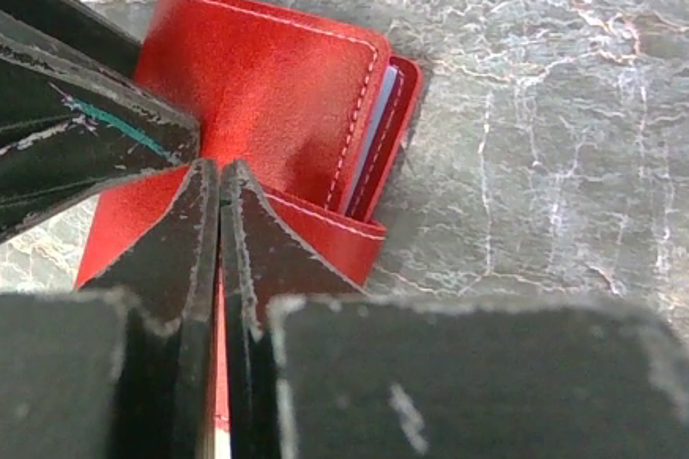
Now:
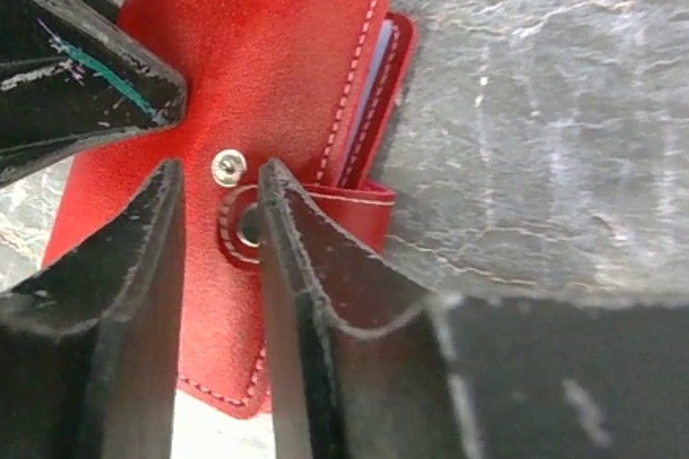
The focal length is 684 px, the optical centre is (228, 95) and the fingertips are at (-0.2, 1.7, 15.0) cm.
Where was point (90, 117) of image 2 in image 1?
[107, 162]
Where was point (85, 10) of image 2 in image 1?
[94, 71]
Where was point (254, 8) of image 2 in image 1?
[262, 56]
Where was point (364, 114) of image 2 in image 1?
[368, 158]
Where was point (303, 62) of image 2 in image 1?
[309, 109]
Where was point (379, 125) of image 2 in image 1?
[383, 167]
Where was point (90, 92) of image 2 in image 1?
[105, 140]
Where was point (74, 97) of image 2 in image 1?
[90, 146]
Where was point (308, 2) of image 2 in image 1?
[313, 52]
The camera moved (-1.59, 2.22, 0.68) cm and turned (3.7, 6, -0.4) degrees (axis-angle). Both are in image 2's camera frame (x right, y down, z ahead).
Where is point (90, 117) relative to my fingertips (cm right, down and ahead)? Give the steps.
Match in image 1: (107, 162)
Lens distortion: small
Without the rotation = (107, 162) rotated by (-3.7, -6, 0.4) degrees = (29, 208)
Shift in y = 208 - 117 = 91 px
Pixels from centre = 208 - 95 = 113 px
Depth = (focal length × move down - pixels from centre × move ahead) / shift = (684 × 2.22 - 113 × 0.68) / 91 = (1518.48 - 76.84) / 91 = 1441.64 / 91 = 15.8 cm
Right of the camera = (x - centre x) × depth / focal length = (90 - 228) × 15.8 / 684 = -3.2 cm
Down from the camera = (y - centre y) × depth / focal length = (117 - 95) × 15.8 / 684 = 0.5 cm
From the fingertips = (right, down, depth) - fingertips = (-3.2, 0.5, 15.8) - (-0.2, 1.7, 15.0) = (-3.0, -1.2, 0.8) cm
Between the fingers? maybe
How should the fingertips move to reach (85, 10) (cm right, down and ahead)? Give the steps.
Match in image 1: (94, 71)
Lens distortion: small
Without the rotation = (94, 71) rotated by (-3.7, -6, 0.4) degrees = (18, 114)
Shift in y = 114 - 10 = 104 px
Pixels from centre = 114 - 95 = 19 px
Depth = (focal length × move down - pixels from centre × move ahead) / shift = (684 × 2.22 - 19 × 0.68) / 104 = (1518.48 - 12.92) / 104 = 1505.56 / 104 = 14.5 cm
Right of the camera = (x - centre x) × depth / focal length = (85 - 228) × 14.5 / 684 = -3.0 cm
Down from the camera = (y - centre y) × depth / focal length = (10 - 95) × 14.5 / 684 = -1.8 cm
From the fingertips = (right, down, depth) - fingertips = (-3.0, -1.8, 14.5) - (-0.2, 1.7, 15.0) = (-2.8, -3.5, -0.5) cm
Between the fingers? no
